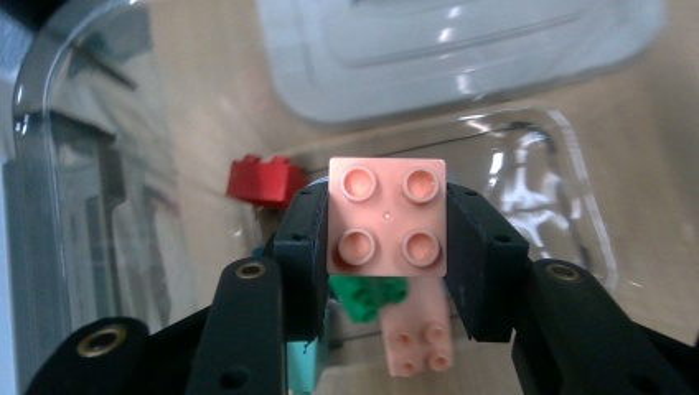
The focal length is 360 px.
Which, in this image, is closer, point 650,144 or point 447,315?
point 447,315

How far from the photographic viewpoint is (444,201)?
10.5cm

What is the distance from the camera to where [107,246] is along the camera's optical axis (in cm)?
10.5

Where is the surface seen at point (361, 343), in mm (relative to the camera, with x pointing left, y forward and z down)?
(-7, 200, 82)

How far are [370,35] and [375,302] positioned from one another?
161mm

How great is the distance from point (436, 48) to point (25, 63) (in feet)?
0.645

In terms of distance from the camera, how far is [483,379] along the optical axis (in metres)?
0.196

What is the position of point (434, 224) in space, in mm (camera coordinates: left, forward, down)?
(-25, 104, 8)

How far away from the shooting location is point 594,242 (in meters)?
0.205

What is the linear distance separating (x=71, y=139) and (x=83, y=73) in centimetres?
1.9

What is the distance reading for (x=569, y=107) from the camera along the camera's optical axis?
0.218 meters

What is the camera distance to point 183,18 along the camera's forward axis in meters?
0.234

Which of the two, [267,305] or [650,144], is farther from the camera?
[650,144]

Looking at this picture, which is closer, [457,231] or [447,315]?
[457,231]

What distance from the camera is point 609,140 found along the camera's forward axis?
21.5 cm

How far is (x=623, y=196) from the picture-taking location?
210mm

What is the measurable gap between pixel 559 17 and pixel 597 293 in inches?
8.77
